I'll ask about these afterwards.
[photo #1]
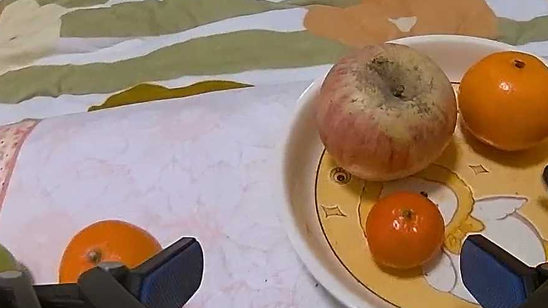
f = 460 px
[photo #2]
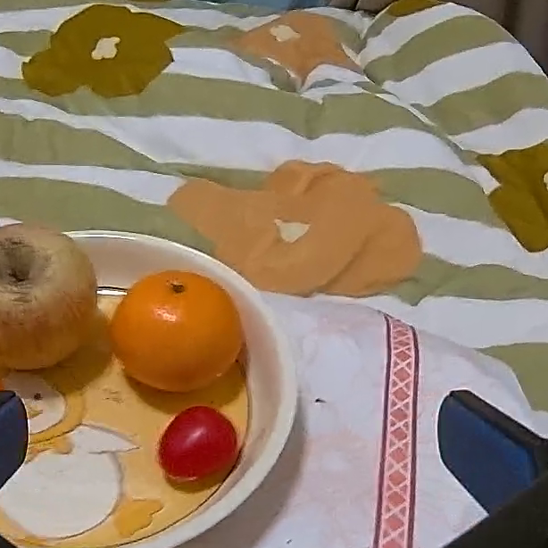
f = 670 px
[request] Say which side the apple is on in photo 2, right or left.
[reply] left
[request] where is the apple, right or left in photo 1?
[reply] right
